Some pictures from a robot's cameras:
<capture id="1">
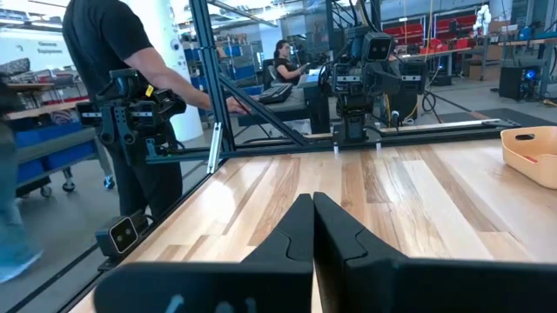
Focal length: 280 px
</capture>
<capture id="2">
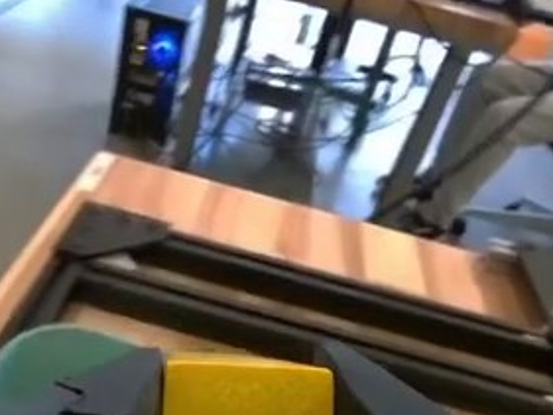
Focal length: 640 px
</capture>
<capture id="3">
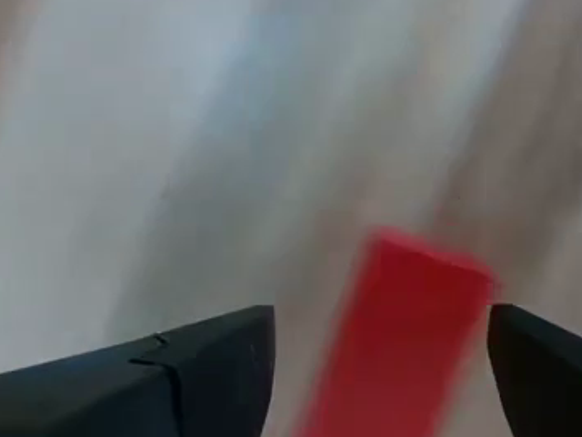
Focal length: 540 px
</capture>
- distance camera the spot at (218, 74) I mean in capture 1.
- The scene depth at the spot at (218, 74) is 74.2 centimetres.
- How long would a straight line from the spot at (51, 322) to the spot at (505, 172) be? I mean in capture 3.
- The spot at (51, 322) and the spot at (505, 172) sit about 11.3 centimetres from each other.
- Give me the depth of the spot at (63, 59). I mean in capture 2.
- By my estimate, the spot at (63, 59) is 294.7 centimetres from the camera.
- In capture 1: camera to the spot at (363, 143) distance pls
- The spot at (363, 143) lies at roughly 72.1 centimetres from the camera.
